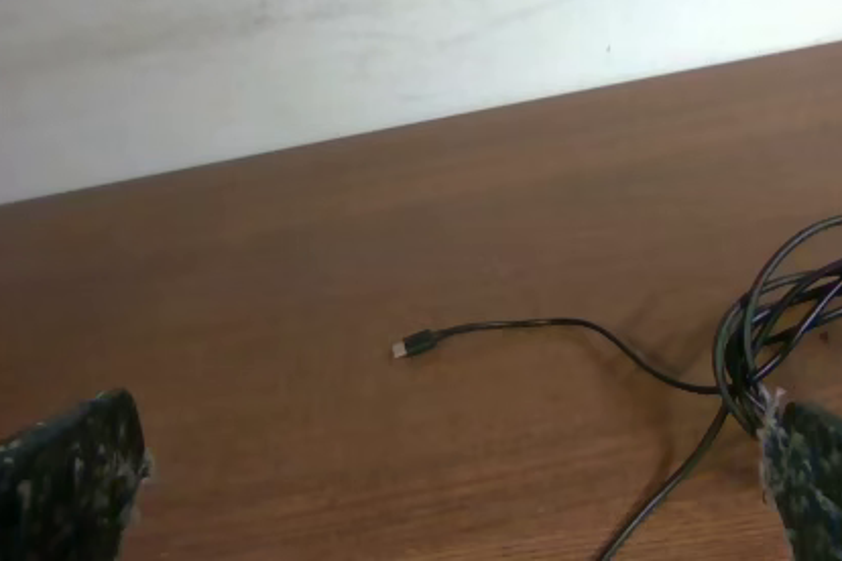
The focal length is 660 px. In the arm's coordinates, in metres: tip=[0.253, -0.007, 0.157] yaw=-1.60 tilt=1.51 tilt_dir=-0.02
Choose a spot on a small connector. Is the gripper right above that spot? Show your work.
Small connector: at (422, 340)
Spot straight below the gripper: below the picture
Offset right in the picture: about -0.060 m
Offset up in the picture: about 0.208 m
Picture right, in the arm's axes = (cos(yaw), sin(yaw)) = (cos(-1.60), sin(-1.60)) = (-0.029, -1.000)
Picture up, in the arm's axes = (-sin(yaw), cos(yaw)) = (1.000, -0.029)
Move = offset right * picture right + offset up * picture up = -0.060 * (-0.029, -1.000) + 0.208 * (1.000, -0.029) = (0.210, 0.054) m
Target = tip + move = (0.253, -0.007) + (0.210, 0.054) = (0.463, 0.047) m
Distance to move = sqrt(0.210^2 + 0.054^2) = 0.217 m
Lined up (within 0.02 m)? 0.217 >= 0.02, so no
